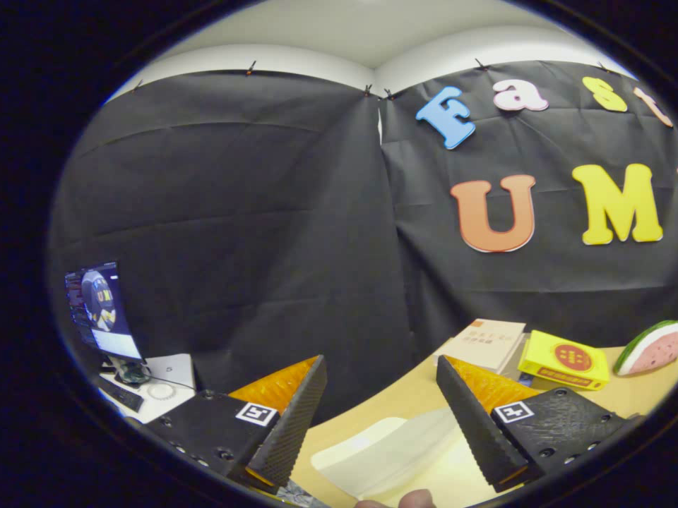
**Question:** From this vantage point, how far off is the point at (207, 250)? Round it.
**Answer:** 67 cm

**Question:** depth from camera for the tan book at (487, 343)
Round it.
**Answer:** 41 cm

**Question:** Does the desk at (388, 401) appear deeper in the image than the point at (249, 221)?
**Answer:** No

**Question:** From this vantage point, how far off is the point at (421, 92)? Round it.
**Answer:** 81 cm

**Question:** Where along the depth axis is the point at (371, 126), counting from the camera? Round it.
**Answer:** 93 cm

**Question:** Is distance camera to the point at (405, 385) smaller than 20 cm?
**Answer:** No

**Question:** Let me know the depth of the point at (411, 313). Round it.
**Answer:** 93 cm

